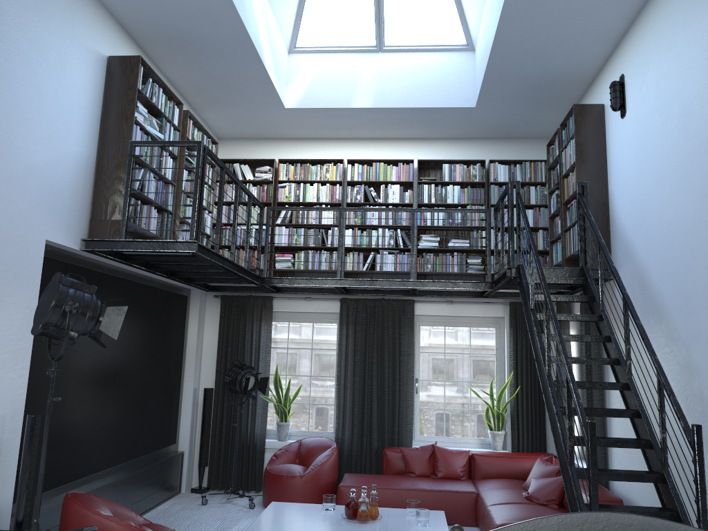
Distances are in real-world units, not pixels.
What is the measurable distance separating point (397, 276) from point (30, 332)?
14.9 ft

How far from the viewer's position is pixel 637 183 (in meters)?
5.05

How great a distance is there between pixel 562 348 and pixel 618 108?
2.50m

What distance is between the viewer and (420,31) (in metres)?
7.09

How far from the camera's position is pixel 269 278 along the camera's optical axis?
7.00m

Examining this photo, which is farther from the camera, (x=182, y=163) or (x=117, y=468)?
(x=182, y=163)

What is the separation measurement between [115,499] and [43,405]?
4.99 feet

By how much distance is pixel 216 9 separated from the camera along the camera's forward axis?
5.21 m

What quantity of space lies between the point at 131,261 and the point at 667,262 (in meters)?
4.39

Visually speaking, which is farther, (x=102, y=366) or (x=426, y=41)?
(x=426, y=41)

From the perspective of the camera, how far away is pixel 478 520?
6.10 meters

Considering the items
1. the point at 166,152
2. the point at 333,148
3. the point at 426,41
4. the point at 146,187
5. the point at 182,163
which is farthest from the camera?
the point at 333,148

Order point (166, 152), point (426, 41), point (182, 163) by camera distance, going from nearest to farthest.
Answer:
point (166, 152), point (182, 163), point (426, 41)

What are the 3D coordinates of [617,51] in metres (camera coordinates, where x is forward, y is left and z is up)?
(5.61, -2.41, 1.73)

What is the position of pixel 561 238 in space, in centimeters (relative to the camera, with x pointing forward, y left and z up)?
(637, -216, 3)

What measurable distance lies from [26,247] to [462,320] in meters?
5.18

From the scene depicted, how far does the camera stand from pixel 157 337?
6737 millimetres

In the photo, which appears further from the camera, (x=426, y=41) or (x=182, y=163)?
(x=426, y=41)

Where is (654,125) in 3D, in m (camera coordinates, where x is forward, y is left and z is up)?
(4.72, -2.31, 0.89)

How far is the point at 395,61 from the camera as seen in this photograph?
725 cm

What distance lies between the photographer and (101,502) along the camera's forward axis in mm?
4355

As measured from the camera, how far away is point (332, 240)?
304 inches

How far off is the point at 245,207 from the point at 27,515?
4.60 m
